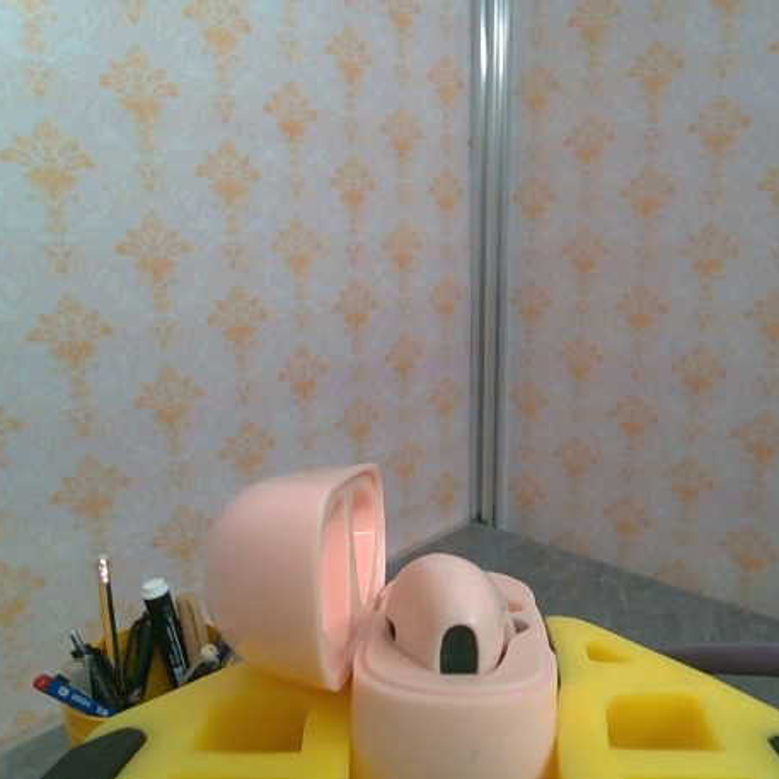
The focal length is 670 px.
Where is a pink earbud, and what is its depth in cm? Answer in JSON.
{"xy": [447, 617], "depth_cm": 6.3}
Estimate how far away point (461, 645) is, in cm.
6.2
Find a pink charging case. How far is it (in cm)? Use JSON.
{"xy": [450, 745], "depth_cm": 5.7}
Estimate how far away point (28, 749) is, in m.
0.473
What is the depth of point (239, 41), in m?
0.567
